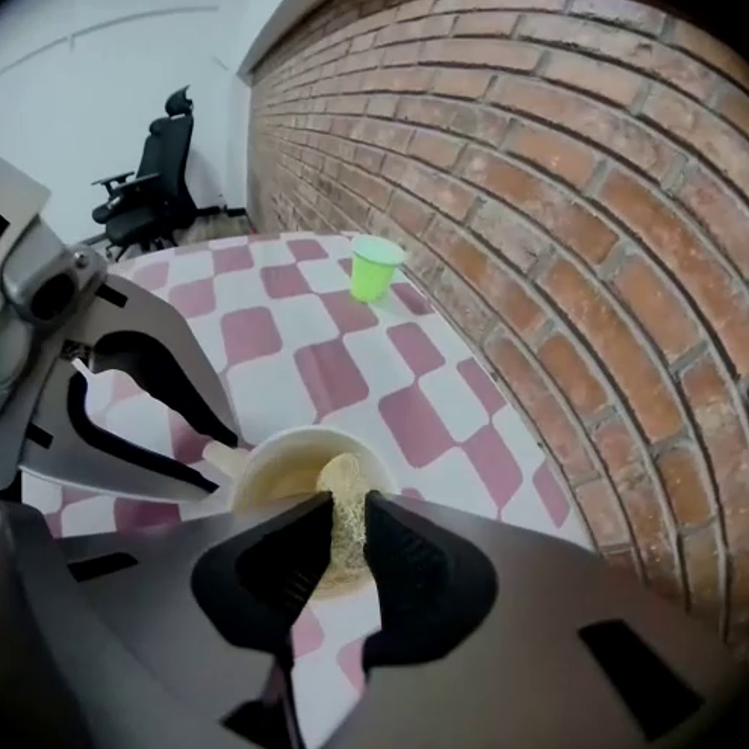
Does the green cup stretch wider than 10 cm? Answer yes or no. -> no
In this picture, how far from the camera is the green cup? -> 28 cm
